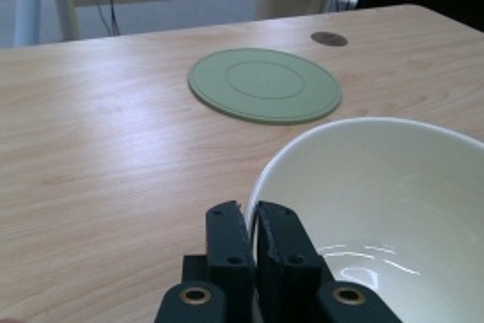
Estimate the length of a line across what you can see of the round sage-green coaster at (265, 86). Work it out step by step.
Physical size ≈ 15.7 cm
Edges: (188, 76), (341, 95)
Size in pixels = √((341 − 188)² + (95 − 76)²) = 154 px
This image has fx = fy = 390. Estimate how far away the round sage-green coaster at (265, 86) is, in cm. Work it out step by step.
Depth = focal length × physical size ÷ size in pixels = 390 × 15.7 ÷ 154 = 39.8 cm
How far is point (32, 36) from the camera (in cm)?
152.3
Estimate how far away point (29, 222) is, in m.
0.249
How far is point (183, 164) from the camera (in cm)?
30.1
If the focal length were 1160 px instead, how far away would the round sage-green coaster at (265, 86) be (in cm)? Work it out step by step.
Depth = focal length × physical size ÷ size in pixels = 1160 × 15.7 ÷ 154 = 118.3 cm
